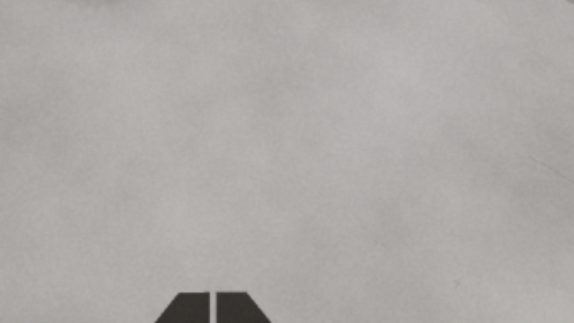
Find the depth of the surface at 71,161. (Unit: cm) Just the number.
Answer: 15.7
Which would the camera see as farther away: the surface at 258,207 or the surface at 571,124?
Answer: surface at 571,124
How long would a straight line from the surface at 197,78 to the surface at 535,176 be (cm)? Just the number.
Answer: 9.4
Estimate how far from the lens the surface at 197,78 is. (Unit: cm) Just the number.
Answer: 17.6
